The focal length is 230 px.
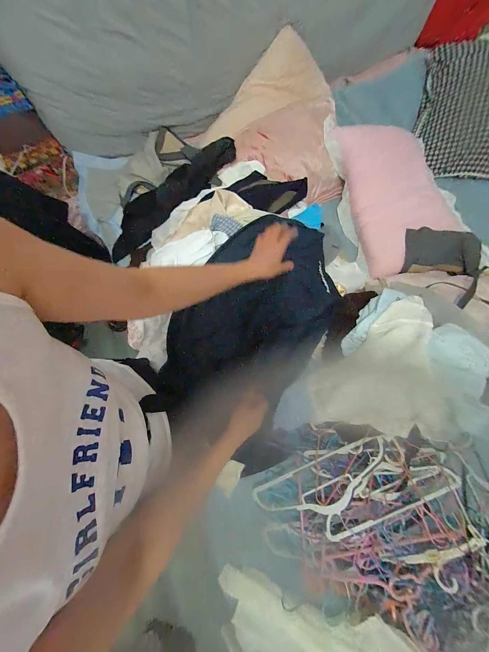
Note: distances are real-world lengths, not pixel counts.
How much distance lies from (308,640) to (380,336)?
0.789 metres

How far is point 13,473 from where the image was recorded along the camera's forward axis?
6.01 inches

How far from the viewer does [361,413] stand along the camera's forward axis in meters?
0.649

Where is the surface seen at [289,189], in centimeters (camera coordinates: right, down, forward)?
(14.6, -43.8, 73.7)

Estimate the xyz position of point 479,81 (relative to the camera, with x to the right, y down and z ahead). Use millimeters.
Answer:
(999, -1040, 976)

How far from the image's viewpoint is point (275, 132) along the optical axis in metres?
0.996

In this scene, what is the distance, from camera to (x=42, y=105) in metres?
0.869

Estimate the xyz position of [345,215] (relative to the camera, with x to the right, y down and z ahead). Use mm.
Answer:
(419, -461, 957)

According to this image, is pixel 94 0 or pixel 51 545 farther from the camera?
pixel 94 0

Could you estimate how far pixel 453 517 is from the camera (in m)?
0.635

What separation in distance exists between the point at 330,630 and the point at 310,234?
101.3 centimetres

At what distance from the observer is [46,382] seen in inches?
7.60

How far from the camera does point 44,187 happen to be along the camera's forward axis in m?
0.963

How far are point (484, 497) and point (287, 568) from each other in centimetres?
59.7

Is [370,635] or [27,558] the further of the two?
[370,635]

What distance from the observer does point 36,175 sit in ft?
3.166

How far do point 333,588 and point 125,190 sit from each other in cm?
150.5

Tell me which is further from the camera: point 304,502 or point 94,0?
point 94,0

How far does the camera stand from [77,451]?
0.696 feet

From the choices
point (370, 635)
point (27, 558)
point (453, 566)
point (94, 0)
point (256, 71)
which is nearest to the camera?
point (27, 558)

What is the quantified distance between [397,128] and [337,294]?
96.6 centimetres

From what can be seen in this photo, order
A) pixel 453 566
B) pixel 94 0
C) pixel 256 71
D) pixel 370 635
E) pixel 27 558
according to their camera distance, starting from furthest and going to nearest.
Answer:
1. pixel 256 71
2. pixel 94 0
3. pixel 453 566
4. pixel 370 635
5. pixel 27 558

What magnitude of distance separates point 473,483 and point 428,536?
223 mm
